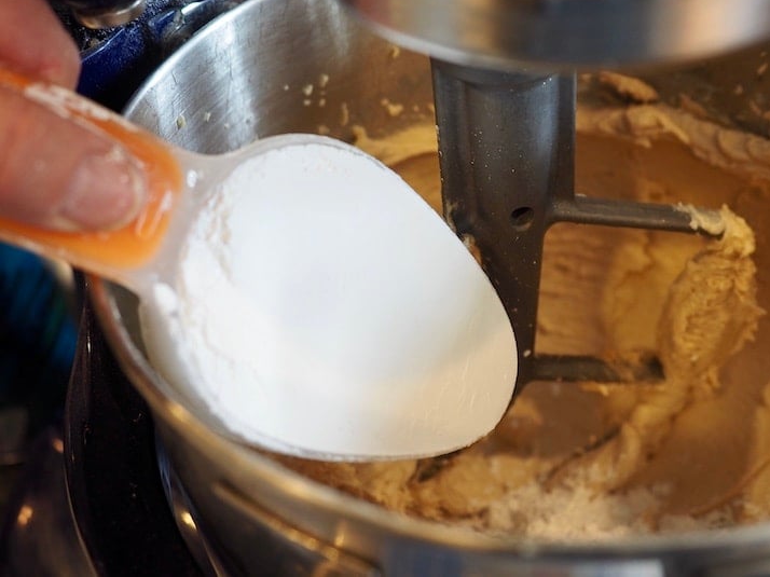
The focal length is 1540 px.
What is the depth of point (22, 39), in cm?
23.6
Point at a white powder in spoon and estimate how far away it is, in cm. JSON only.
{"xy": [327, 312], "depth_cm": 25.3}
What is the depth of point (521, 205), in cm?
27.0
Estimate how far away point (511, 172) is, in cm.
26.2
